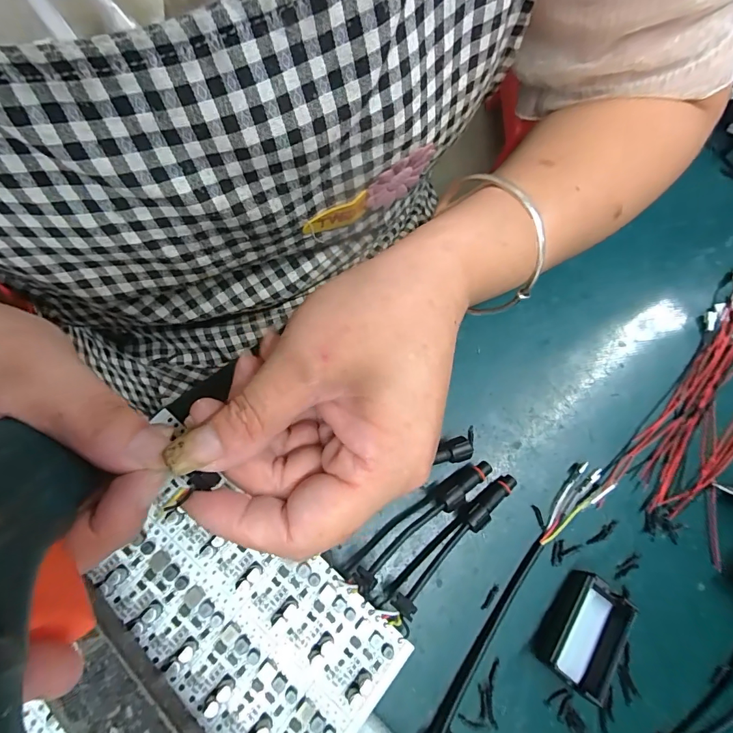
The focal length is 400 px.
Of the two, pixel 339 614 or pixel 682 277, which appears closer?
pixel 339 614

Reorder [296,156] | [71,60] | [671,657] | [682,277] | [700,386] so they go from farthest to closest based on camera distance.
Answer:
[682,277], [700,386], [671,657], [296,156], [71,60]

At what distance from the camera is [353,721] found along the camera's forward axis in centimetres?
17.9

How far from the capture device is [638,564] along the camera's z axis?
0.736 feet

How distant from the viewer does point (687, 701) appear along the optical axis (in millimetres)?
207

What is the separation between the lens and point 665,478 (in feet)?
0.796

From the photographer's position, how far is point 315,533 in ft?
0.399

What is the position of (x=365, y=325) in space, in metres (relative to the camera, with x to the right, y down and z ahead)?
(0.000, -0.013, 0.126)

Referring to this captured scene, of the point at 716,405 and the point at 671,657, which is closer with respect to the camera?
the point at 671,657

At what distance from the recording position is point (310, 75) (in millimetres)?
133

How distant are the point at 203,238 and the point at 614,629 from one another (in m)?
0.279

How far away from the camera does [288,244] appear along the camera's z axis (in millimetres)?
196

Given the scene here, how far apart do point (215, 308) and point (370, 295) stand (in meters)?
0.125

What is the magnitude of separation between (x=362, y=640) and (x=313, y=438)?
0.108 metres

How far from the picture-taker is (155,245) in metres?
0.165

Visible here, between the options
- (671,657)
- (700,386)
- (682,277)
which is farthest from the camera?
(682,277)

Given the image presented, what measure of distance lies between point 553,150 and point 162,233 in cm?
18.2

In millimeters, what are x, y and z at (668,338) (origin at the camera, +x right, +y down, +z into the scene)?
(209, -19, 275)

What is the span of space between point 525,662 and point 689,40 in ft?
1.029

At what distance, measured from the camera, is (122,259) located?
16.9 centimetres

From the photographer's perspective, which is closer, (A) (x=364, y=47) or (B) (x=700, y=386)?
(A) (x=364, y=47)

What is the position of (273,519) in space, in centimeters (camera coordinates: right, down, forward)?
(-3.0, 4.9, 12.6)

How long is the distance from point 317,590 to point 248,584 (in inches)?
1.31
